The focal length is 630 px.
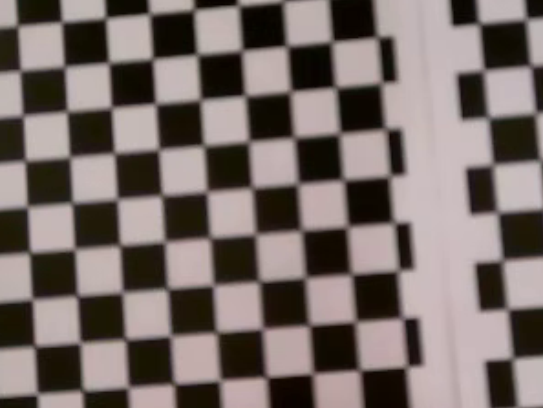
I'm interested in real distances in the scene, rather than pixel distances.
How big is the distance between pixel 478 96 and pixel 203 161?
0.120 ft

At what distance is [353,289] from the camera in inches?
3.25

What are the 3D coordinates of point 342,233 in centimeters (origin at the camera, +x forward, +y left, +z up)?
(8.2, -0.9, -0.4)

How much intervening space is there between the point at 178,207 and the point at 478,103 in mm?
41

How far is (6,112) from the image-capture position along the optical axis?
3.40 inches

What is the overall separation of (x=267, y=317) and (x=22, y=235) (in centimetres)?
3.4

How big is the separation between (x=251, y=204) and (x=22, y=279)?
31mm

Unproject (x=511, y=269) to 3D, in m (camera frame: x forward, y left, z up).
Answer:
(0.080, -0.031, -0.009)

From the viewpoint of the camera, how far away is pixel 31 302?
8.8 centimetres

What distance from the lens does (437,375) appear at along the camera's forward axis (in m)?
0.08

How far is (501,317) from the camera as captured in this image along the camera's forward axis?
8.0cm

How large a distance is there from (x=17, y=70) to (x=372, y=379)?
6.1 cm

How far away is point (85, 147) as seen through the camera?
0.09 meters

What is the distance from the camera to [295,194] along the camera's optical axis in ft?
0.27

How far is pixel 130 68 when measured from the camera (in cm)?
8.4

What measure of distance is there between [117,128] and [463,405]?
5.7cm

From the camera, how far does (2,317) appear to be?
0.290 feet

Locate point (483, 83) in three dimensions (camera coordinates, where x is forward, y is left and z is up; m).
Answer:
(0.079, -0.027, 0.015)
